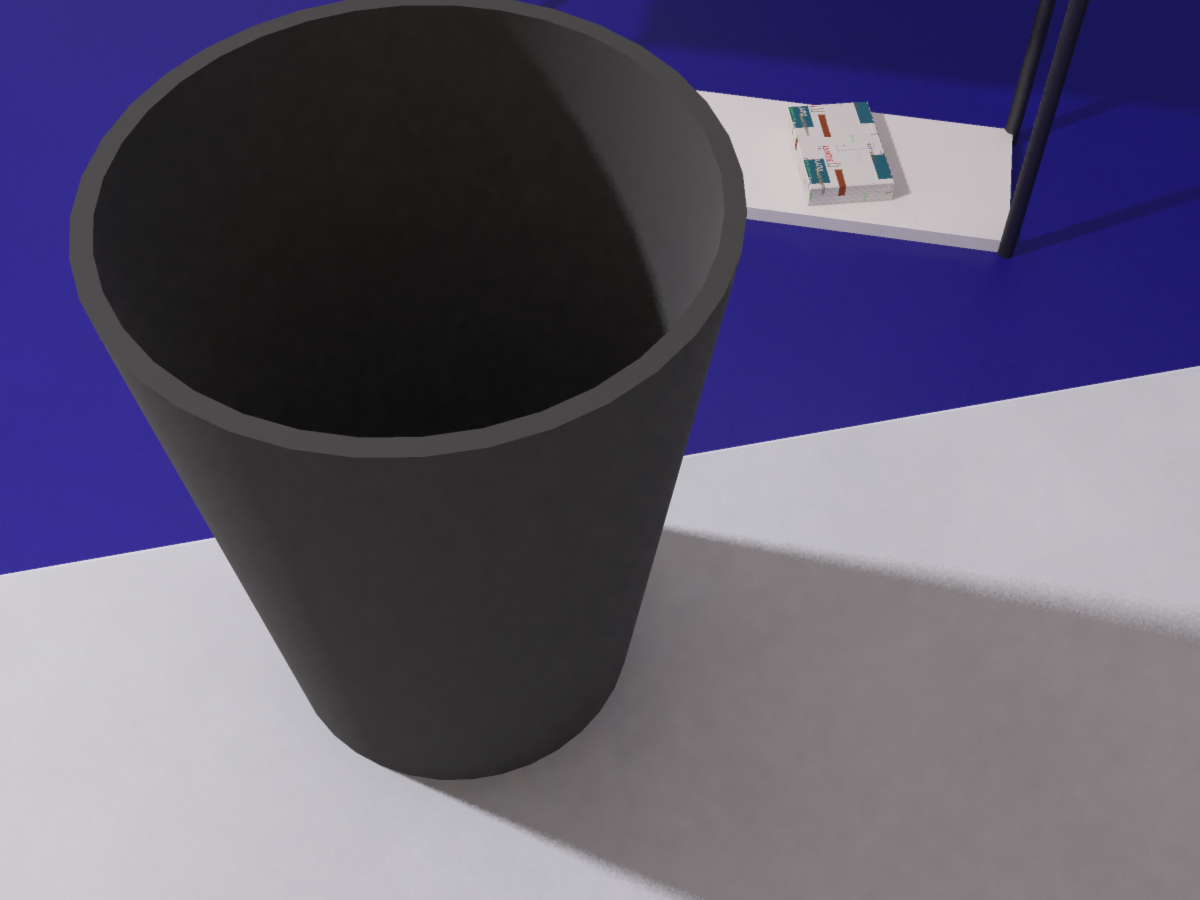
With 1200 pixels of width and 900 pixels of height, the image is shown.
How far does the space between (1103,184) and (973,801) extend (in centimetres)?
130.6

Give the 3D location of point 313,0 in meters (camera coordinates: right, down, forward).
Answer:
(-0.301, -0.473, 1.641)

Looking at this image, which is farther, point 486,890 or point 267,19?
point 267,19

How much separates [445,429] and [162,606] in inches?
2.49

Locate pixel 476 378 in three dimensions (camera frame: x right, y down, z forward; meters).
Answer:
(-0.023, -0.013, 0.286)

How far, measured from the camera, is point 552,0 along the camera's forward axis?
1644 mm

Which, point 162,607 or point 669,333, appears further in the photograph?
point 162,607

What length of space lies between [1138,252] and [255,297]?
1.293 metres

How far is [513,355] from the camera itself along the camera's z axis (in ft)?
0.919

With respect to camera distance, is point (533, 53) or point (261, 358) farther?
point (261, 358)

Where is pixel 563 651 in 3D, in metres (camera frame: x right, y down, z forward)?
(-0.006, 0.031, 0.241)

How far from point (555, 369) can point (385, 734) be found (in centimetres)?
7.0

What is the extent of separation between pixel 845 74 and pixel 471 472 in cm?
146.1

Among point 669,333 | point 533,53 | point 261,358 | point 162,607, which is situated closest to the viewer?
point 669,333

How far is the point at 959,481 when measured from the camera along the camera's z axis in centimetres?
31.6

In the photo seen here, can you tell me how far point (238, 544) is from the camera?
21.7cm

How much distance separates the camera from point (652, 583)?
300 millimetres

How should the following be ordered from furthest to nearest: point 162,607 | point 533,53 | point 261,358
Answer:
point 162,607 → point 261,358 → point 533,53

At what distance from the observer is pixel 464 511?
0.193m

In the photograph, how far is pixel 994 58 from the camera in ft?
5.211

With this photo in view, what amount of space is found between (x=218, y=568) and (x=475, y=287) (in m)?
0.079

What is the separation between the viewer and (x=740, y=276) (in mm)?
1393

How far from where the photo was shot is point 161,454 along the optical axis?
1.263m
